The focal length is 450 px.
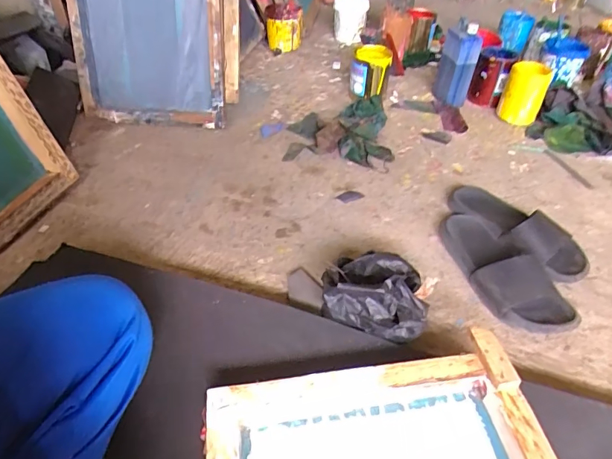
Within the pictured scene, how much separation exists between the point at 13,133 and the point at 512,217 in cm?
93.6

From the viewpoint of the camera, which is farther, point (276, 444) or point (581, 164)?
point (581, 164)

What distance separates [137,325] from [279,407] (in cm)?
19.7

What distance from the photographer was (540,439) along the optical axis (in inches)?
19.82

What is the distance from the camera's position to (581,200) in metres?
0.93

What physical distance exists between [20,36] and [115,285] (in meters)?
0.85

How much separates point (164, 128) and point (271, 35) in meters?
0.55

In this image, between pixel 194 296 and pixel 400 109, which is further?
pixel 400 109

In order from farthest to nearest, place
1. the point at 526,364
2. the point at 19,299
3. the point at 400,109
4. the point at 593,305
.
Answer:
the point at 400,109, the point at 593,305, the point at 526,364, the point at 19,299

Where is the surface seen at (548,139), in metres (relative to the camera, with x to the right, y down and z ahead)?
(0.584, -0.216, 1.077)

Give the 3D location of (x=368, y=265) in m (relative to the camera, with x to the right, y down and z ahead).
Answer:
(0.095, 0.055, 0.684)

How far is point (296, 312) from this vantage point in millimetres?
673

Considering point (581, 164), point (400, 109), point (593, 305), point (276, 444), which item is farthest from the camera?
point (400, 109)

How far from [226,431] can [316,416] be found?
0.11 m

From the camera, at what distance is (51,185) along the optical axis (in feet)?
2.75

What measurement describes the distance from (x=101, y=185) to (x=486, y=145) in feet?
2.86

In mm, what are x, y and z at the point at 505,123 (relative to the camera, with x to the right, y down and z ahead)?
(501, -267, 1125)

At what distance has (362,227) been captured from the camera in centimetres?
87.5

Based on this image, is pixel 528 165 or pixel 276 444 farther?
pixel 528 165

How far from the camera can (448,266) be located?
0.82m

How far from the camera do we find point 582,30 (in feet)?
4.05

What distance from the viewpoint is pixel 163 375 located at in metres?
0.61

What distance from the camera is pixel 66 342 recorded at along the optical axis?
466 millimetres
